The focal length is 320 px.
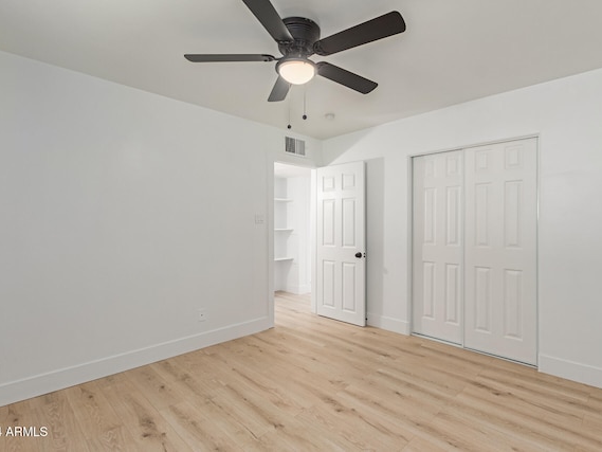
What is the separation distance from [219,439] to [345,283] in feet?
8.49

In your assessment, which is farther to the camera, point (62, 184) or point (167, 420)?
point (62, 184)

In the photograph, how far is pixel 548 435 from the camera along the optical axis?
1960 millimetres

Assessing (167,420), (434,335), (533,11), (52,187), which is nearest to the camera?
(533,11)

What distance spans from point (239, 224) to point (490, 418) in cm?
293

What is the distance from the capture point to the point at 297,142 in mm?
4402

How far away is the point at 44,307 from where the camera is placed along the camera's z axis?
102 inches

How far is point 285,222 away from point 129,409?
4408 millimetres

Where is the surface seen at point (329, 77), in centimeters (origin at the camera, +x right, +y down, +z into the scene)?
(20, -102, 218)

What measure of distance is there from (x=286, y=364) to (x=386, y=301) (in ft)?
5.19

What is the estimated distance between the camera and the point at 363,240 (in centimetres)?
408

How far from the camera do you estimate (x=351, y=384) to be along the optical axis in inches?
104

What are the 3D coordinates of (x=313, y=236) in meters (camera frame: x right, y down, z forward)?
(0.19, 0.15, 4.68)

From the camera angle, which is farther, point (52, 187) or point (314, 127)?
point (314, 127)

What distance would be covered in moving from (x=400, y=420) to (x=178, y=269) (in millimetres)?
2428

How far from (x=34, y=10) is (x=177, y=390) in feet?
9.02

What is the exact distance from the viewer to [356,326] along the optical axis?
13.5 ft

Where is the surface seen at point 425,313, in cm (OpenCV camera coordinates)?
(147, 103, 370)

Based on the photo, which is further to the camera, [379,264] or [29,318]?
[379,264]

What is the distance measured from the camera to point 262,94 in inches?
123

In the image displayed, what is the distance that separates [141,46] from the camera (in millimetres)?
2331

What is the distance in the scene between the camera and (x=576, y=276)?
2.63 metres

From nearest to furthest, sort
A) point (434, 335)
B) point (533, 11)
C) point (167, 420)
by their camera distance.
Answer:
point (533, 11) → point (167, 420) → point (434, 335)
